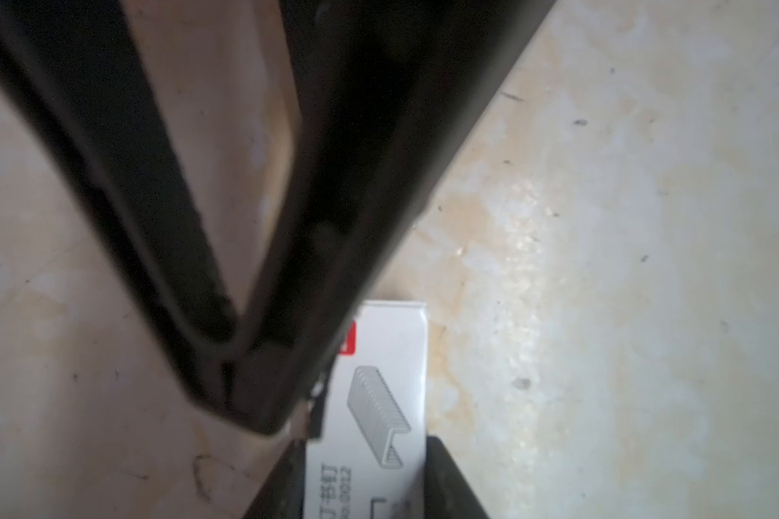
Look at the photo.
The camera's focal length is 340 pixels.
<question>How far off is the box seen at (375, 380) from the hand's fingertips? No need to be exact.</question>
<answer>approx 3 cm</answer>
